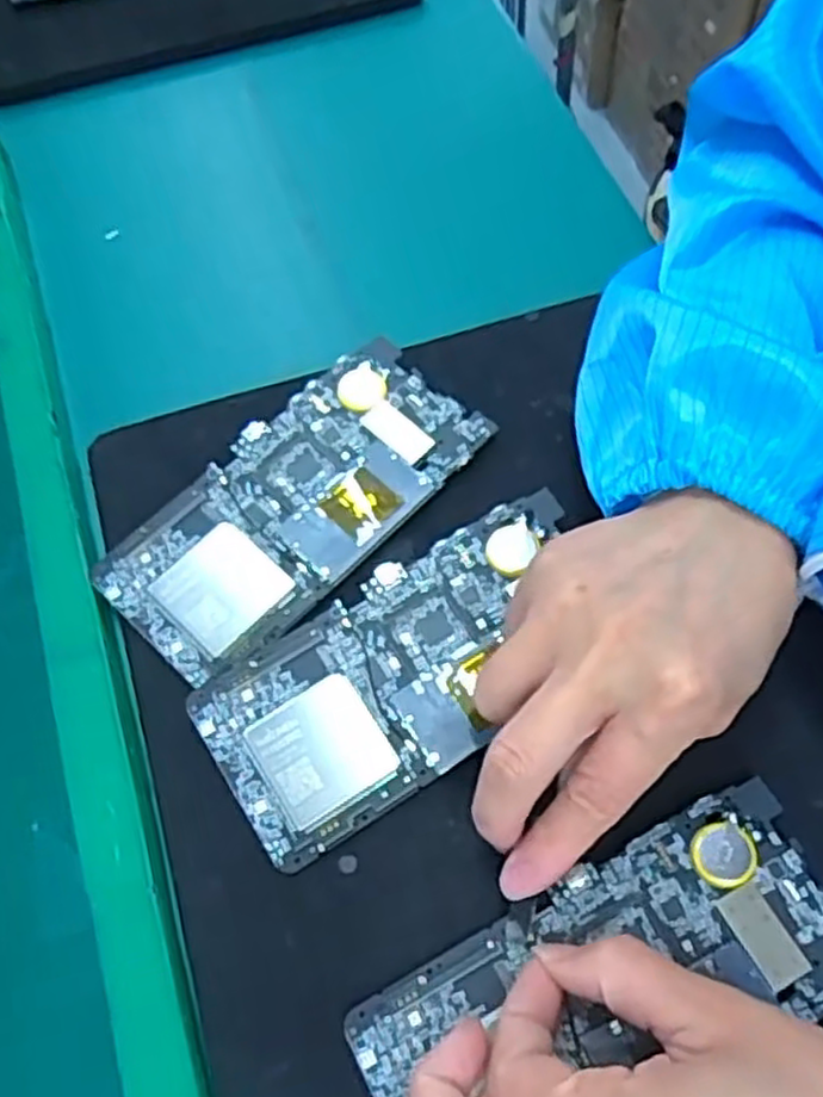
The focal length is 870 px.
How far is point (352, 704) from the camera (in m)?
0.310
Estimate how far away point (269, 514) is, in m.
0.340
